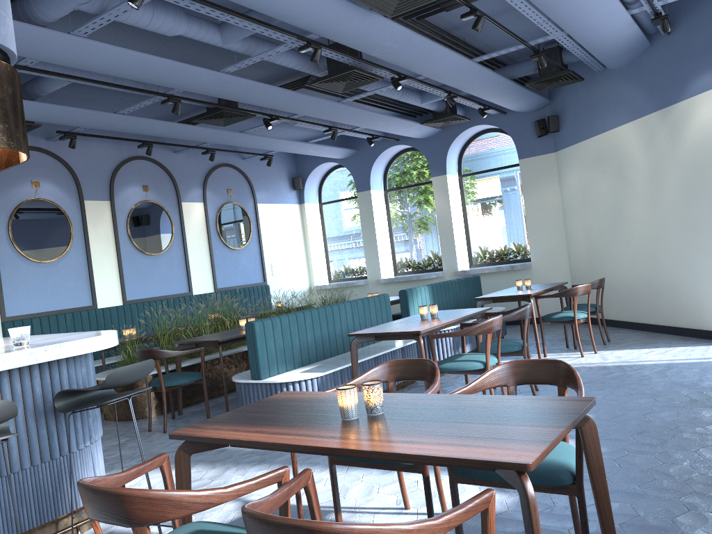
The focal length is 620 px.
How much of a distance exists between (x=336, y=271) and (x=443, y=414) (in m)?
10.7

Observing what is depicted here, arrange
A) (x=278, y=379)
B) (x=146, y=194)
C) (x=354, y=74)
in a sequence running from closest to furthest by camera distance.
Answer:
(x=278, y=379), (x=354, y=74), (x=146, y=194)

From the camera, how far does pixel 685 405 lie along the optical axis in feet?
14.8

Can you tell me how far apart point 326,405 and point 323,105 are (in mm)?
6070

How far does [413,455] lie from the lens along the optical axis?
1775 mm

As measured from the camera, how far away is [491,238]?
10.9 meters

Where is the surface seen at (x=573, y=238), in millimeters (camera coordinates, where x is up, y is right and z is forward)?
(431, 3335, 9435)

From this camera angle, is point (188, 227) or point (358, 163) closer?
point (188, 227)

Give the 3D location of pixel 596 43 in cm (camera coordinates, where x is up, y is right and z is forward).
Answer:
(244, 262, 672)

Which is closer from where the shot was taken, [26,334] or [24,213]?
[26,334]

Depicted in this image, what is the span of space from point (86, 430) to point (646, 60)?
7.18 meters

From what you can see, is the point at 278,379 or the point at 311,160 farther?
the point at 311,160

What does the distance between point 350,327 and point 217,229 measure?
5.10 metres

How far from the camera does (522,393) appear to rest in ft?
17.9

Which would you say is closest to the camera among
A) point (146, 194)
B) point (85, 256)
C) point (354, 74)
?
point (354, 74)

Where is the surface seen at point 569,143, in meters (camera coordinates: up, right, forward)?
(1.85, 3.19, 9.24)

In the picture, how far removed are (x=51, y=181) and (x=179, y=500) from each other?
7.73m

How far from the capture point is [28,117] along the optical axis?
682cm

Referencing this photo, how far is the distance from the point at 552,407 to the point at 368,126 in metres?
7.80

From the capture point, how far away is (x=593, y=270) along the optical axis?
29.6 ft

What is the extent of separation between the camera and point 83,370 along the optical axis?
361cm

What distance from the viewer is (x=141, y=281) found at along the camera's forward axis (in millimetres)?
9303

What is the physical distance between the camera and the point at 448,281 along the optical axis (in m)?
8.26
